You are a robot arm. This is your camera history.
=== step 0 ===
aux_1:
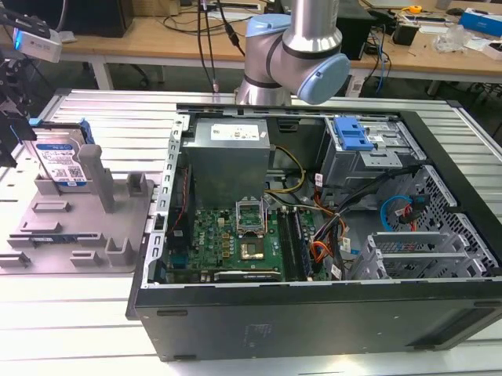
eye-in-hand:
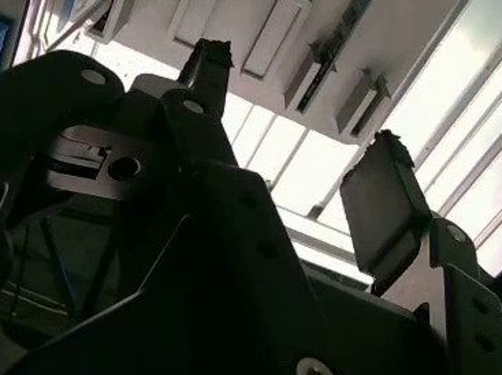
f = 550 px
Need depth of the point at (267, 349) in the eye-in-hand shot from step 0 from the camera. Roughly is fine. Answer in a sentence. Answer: It's roughly 65 mm from the lens.
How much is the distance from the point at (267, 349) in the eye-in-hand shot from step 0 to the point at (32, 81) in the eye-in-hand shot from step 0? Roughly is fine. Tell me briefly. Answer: Best guess: 62 mm.
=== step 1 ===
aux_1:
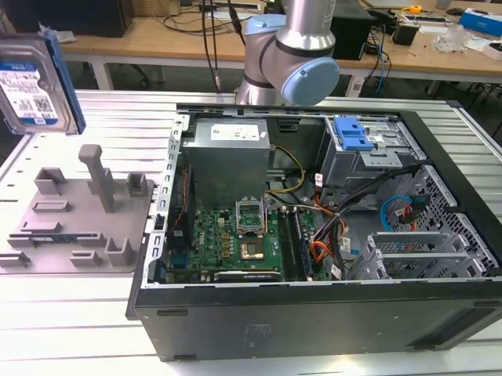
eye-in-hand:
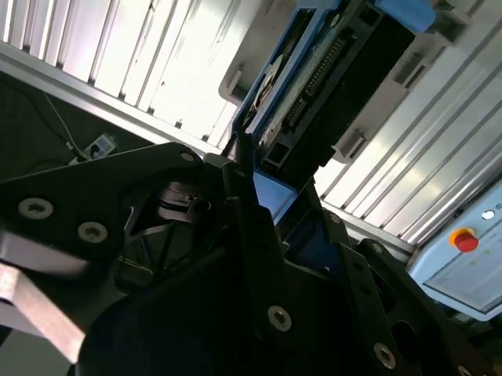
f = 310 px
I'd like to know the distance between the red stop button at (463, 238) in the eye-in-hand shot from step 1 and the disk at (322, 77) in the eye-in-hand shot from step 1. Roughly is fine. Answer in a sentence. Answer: It's about 474 mm.
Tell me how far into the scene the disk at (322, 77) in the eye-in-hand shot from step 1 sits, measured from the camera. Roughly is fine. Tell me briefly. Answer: Roughly 106 mm from the viewpoint.
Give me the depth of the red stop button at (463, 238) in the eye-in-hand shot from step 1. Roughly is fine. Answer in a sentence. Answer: Its depth is about 460 mm.
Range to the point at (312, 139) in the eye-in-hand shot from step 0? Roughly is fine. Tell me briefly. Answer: 355 mm from the camera.
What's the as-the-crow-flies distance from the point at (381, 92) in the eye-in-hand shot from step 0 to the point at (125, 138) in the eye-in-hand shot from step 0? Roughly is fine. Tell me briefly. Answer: About 232 mm.
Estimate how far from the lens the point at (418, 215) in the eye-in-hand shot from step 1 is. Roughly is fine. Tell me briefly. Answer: Roughly 496 mm from the viewpoint.
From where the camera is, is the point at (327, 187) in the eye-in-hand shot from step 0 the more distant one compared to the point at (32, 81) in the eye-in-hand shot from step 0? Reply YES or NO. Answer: YES
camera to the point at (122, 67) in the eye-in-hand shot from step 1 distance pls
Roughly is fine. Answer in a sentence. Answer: It's roughly 382 mm from the lens.
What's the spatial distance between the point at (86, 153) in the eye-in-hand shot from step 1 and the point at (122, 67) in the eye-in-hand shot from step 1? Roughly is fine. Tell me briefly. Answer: About 1057 mm.
